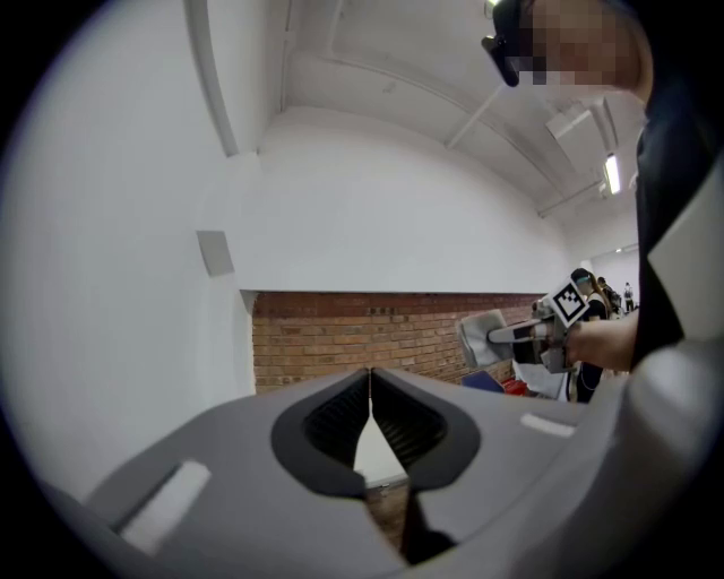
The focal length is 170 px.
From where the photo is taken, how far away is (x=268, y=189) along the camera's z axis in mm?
853

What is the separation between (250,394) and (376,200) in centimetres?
139.7

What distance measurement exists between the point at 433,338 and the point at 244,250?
1.325m

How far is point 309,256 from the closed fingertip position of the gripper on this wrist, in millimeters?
853

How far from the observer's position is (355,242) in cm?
95.9

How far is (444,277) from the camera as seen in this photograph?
1.093m

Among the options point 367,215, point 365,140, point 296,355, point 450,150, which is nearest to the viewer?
point 296,355

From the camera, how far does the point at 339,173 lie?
3.292 feet

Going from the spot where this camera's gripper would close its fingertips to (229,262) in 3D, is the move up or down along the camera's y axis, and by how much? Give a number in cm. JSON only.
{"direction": "up", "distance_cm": 18.2}

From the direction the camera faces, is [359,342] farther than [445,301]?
No

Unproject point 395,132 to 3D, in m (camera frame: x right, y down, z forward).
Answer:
(0.298, -1.485, 1.246)

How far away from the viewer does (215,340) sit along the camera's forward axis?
0.640m

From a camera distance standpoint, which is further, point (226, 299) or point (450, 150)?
point (450, 150)

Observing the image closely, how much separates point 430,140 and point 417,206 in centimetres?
103.7

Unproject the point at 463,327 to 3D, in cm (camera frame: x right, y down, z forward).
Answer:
(19.9, 7.4, 30.8)

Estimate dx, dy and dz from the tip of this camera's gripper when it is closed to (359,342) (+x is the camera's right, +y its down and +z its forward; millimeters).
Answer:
(-35, 265, 914)

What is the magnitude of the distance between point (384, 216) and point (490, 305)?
1282 mm

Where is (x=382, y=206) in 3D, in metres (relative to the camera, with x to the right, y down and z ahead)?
(0.127, -0.556, 1.052)

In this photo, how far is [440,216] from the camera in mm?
1185

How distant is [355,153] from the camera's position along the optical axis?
3.511ft

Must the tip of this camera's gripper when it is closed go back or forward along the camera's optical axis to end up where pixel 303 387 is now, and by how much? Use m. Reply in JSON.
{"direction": "back", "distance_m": 0.028}

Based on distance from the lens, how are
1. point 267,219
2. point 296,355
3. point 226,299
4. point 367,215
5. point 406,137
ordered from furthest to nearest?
point 406,137, point 367,215, point 296,355, point 267,219, point 226,299

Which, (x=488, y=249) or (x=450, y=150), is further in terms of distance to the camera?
(x=450, y=150)

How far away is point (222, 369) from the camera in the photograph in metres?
0.627

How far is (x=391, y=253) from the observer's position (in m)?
1.010

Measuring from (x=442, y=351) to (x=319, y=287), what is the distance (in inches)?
39.12

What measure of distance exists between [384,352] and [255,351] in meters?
0.782
